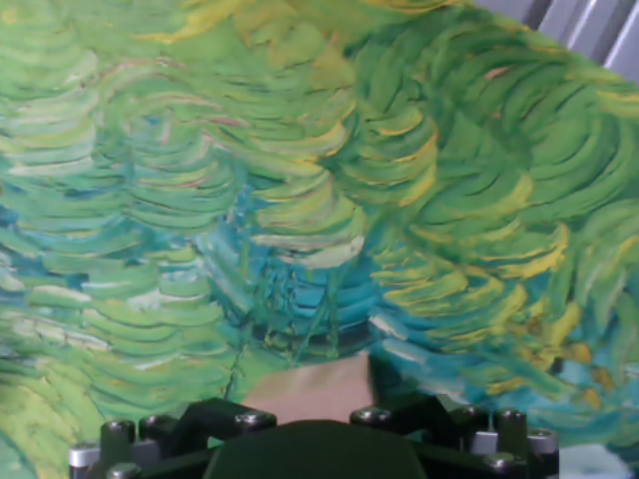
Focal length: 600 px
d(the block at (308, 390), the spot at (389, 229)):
3.8 in
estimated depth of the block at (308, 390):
11.1 in
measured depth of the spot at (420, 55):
12.8 in
